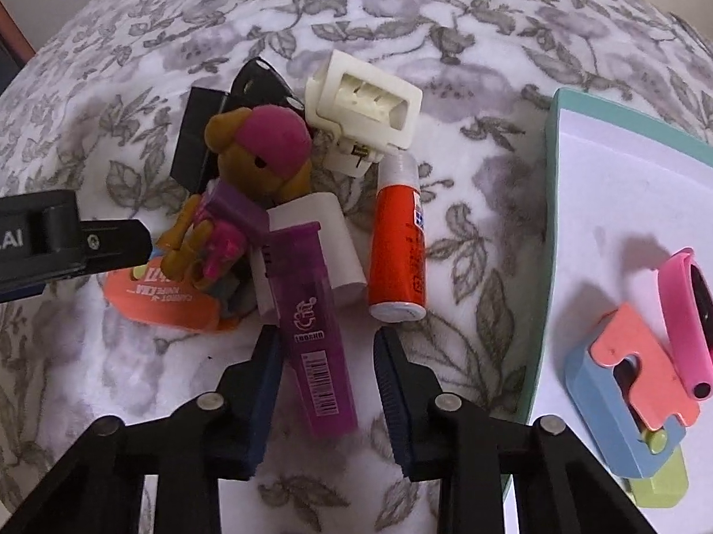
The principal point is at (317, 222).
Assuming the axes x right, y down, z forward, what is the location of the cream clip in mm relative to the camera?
19, -64, 156

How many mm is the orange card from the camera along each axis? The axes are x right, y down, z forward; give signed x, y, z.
-72, 24, 140

